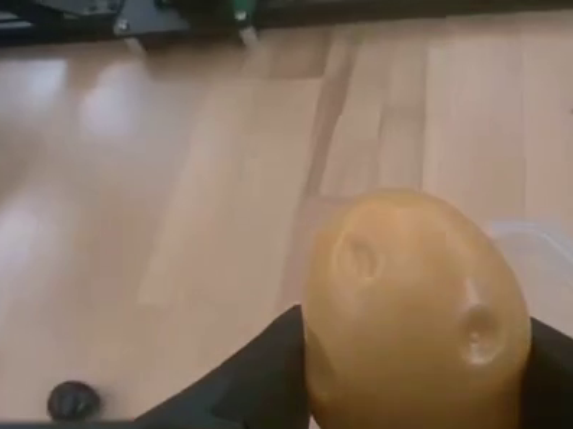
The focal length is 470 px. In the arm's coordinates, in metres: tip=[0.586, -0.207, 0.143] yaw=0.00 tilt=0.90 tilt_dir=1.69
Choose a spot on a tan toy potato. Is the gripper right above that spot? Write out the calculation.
Tan toy potato: pixel (414, 340)
Where the gripper would land: (397, 336)
Gap right in the image ~ 0.004 m
Gap up in the image ~ -0.012 m
Image right, in the arm's axes = (cos(yaw), sin(yaw)) = (cos(0.00), sin(0.00)) = (1.000, 0.000)
Image up, in the arm's axes = (-sin(yaw), cos(yaw)) = (0.000, 1.000)
Move = gap right * image right + gap up * image up = 0.004 * (1.000, 0.000) + (-0.012) * (0.000, 1.000) = (0.004, -0.012) m
Goal = tip + move = (0.586, -0.207) + (0.004, -0.012) = (0.590, -0.219) m
Distance to move = sqrt(0.004**2 + (-0.012)**2) = 0.013 m
Lined up (within 0.02 m)? 0.013 < 0.02, so yes
